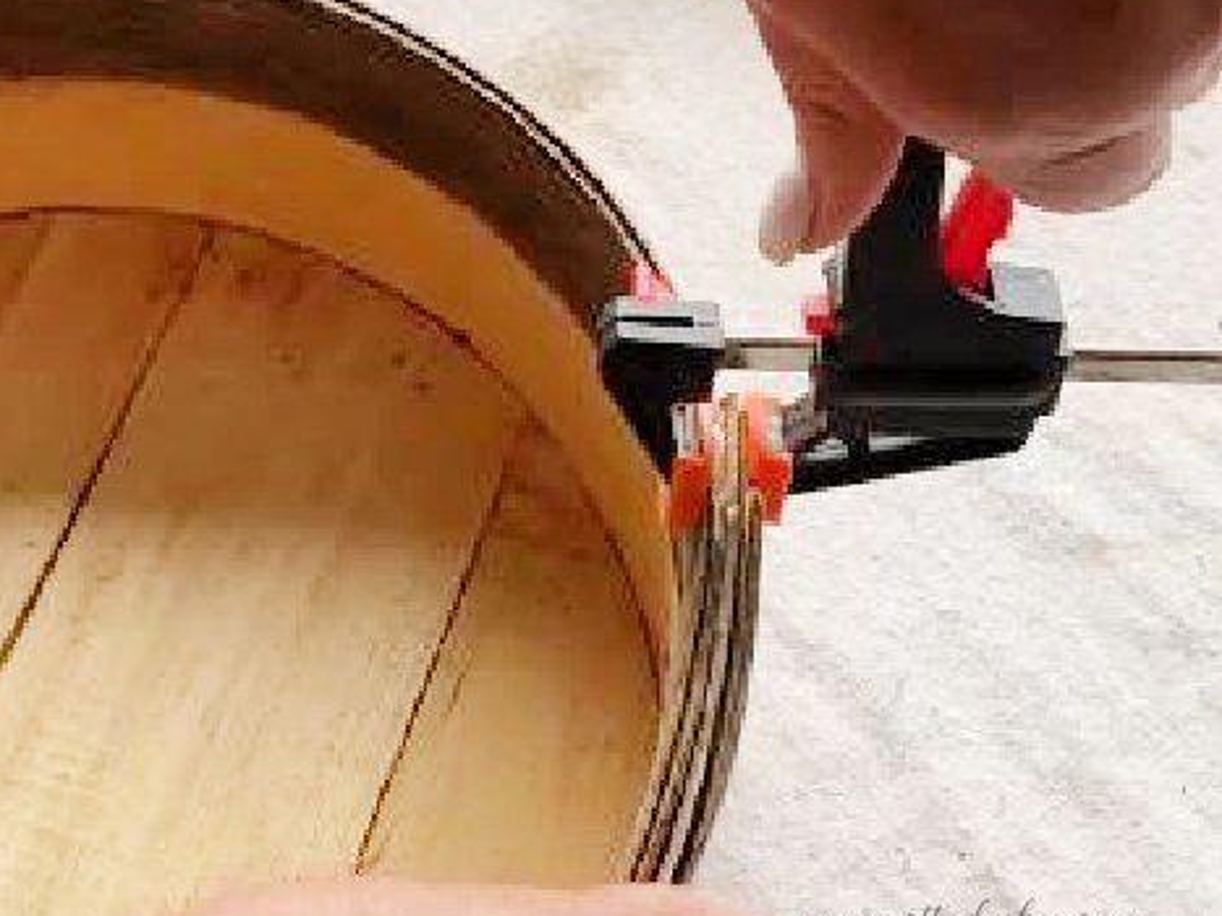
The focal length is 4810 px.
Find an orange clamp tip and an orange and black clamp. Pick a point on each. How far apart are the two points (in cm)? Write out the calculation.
Orange clamp tip: at (768, 456), depth: about 128.1 cm
Orange and black clamp: at (872, 346), depth: about 124.9 cm
Difference in the image plane: about 3.8 cm
Depth difference = 128.1 - 124.9 = 3.2 cm
Distance = sqrt(difference in the image plane^2 + depth difference^2) = sqrt(3.8^2 + 3.2^2) = 5.0 cm
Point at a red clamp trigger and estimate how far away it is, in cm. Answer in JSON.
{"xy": [974, 231], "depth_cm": 125.6}
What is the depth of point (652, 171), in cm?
154.0
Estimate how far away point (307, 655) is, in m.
1.43
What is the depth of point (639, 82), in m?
1.56
